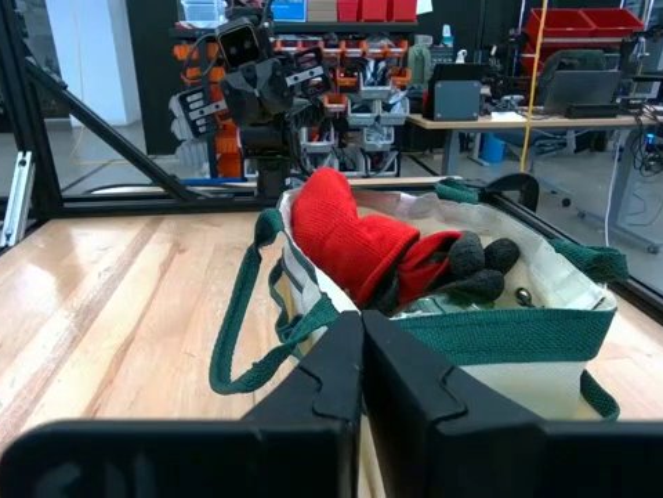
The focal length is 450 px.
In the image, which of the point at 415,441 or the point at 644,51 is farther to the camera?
the point at 644,51

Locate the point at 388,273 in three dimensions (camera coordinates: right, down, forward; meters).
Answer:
(0.030, 0.013, 0.236)

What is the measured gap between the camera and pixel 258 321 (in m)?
0.43

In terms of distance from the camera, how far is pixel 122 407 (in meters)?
0.32

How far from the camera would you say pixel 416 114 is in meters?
2.40

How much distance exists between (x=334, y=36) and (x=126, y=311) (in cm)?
213.4

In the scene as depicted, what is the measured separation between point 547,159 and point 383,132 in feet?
7.28

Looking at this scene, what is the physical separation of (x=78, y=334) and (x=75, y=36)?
5.37 m

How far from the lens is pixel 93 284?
0.50 metres

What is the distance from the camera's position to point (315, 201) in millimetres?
277

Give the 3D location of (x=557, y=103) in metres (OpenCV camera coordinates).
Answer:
(1.211, -0.783, 2.433)

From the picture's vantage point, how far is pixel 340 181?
29.2cm

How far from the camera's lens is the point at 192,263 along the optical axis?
54.8 centimetres

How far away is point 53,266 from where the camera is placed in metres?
0.54

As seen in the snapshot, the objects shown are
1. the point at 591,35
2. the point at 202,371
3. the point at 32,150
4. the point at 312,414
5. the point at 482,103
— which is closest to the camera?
the point at 312,414

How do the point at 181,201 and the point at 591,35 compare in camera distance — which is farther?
the point at 591,35

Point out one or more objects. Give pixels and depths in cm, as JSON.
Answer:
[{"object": "bright red knitted glove", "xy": [352, 242], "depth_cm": 24.7}]

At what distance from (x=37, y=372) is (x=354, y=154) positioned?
2184mm
